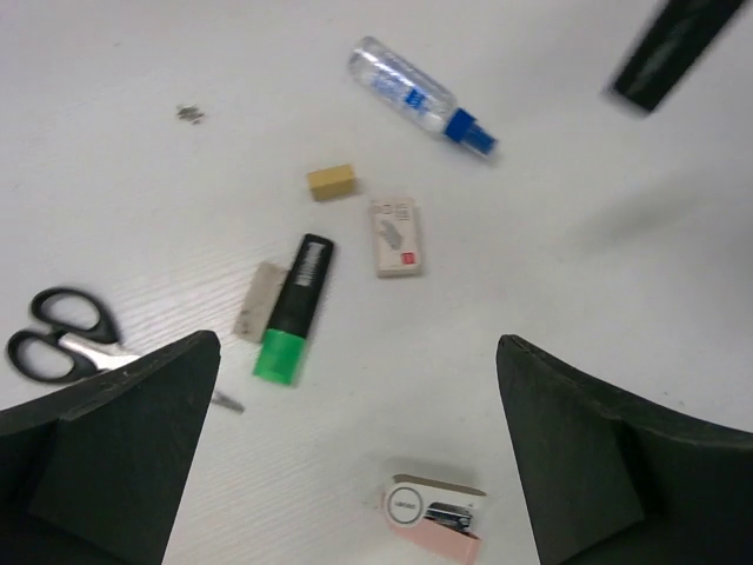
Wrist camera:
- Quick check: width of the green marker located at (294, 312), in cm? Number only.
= 2.7
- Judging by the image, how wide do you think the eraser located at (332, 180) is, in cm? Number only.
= 2.2
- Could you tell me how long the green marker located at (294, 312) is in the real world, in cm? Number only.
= 10.4
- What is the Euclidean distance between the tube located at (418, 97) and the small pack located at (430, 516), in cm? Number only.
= 28.4
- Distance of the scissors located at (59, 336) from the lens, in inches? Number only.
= 11.8
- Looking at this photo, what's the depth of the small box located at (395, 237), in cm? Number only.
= 32.2
